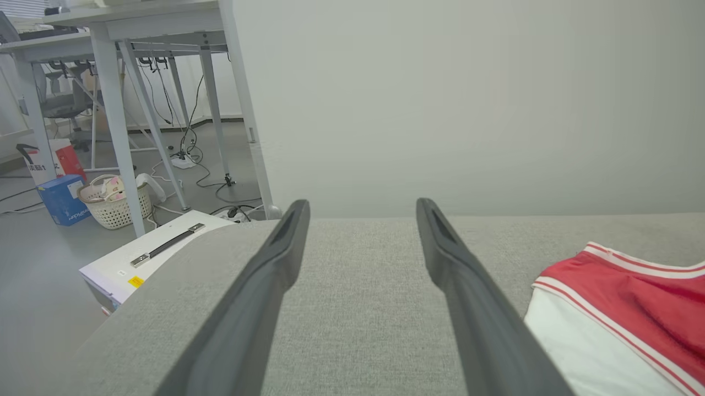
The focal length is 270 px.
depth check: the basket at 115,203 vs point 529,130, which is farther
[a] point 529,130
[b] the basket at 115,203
b
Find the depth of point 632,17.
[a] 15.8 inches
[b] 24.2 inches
a
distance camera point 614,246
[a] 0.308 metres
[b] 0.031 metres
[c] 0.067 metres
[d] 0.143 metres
a
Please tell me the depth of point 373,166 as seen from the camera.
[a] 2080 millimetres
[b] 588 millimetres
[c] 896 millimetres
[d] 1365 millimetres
b
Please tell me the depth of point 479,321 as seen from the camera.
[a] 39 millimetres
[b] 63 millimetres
b
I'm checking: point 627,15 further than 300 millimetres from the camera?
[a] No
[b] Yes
b
